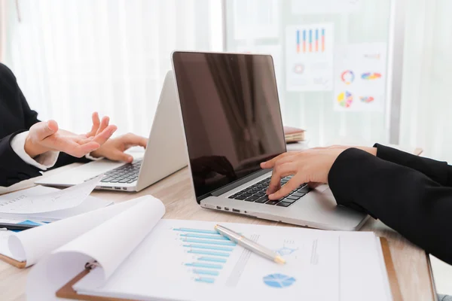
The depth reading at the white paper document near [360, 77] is 7.3 ft.
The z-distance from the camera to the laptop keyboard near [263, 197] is 3.2 ft.
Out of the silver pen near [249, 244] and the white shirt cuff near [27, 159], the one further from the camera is the white shirt cuff.
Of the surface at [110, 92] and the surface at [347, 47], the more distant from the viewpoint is the surface at [110, 92].
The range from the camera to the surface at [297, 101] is 7.7 ft.
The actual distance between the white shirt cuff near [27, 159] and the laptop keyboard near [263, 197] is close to 1.4 ft.
